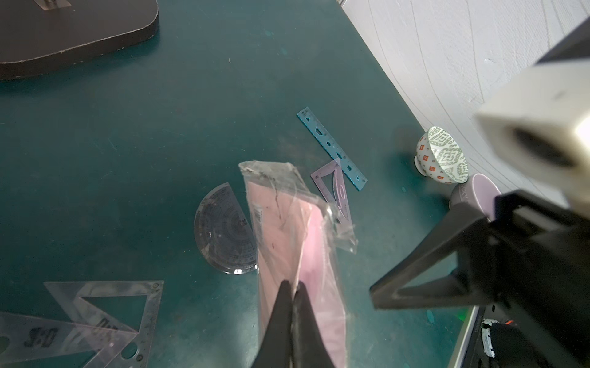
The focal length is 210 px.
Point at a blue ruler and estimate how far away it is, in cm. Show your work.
Pixel: (306, 115)
Endpoints: (301, 110), (363, 186)
Size in pixels = √((363 - 301)² + (186 - 110)²) = 98 px
Actual size ≈ 15.7 cm
Distance = focal length · actual size / size in pixels = 210 · 15.7 / 98 = 33.6 cm
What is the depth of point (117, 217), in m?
0.188
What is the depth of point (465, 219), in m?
0.122
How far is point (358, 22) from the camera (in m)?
0.568
